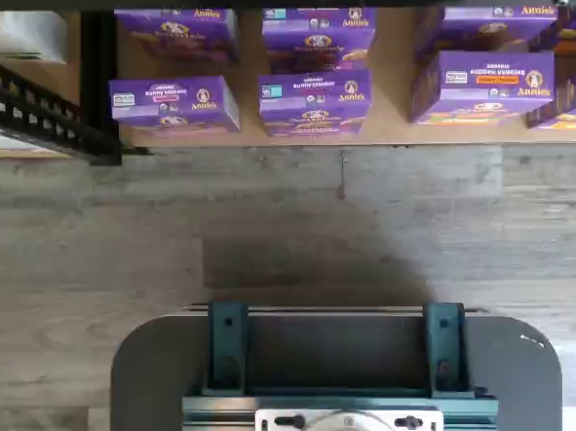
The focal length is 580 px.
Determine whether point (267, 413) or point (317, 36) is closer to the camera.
point (267, 413)
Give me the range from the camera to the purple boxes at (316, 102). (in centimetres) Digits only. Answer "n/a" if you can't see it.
72.3
